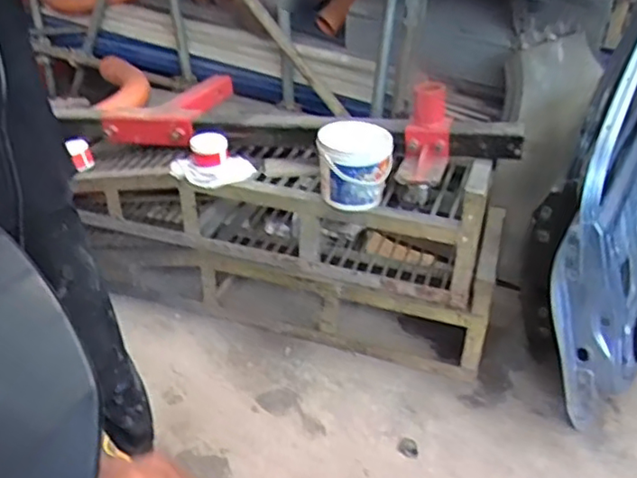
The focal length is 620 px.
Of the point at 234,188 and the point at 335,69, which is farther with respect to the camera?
the point at 335,69

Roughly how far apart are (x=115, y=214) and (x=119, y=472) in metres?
1.754

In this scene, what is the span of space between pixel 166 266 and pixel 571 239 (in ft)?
4.025

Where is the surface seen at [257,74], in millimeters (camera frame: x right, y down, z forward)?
(-260, -702, 2654)

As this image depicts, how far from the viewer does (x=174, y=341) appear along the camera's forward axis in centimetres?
193.1

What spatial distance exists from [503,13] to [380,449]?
1.392 metres

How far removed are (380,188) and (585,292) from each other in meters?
0.569

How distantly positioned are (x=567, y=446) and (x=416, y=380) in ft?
1.437

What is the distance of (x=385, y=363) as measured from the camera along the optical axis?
6.230 feet

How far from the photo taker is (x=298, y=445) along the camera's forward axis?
66.25 inches

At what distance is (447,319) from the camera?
5.796 ft

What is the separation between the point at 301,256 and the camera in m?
1.900

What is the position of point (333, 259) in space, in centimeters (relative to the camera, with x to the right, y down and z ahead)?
(4.7, 6.4, 195.3)

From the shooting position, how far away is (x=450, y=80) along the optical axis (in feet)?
7.745

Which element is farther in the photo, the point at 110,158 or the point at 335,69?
the point at 335,69

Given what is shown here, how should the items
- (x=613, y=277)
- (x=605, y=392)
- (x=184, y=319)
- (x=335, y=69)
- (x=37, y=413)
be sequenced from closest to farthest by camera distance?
(x=37, y=413) → (x=613, y=277) → (x=605, y=392) → (x=184, y=319) → (x=335, y=69)

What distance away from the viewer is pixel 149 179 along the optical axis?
185.6 cm

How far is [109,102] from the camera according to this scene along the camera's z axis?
241.5 cm

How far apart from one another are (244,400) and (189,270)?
467mm

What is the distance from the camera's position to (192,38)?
102.57 inches

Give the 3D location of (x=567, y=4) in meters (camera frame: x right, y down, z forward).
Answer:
(0.839, -0.791, 2.095)

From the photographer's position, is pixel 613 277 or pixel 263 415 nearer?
pixel 613 277

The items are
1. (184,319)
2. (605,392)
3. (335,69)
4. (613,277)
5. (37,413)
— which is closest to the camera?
(37,413)
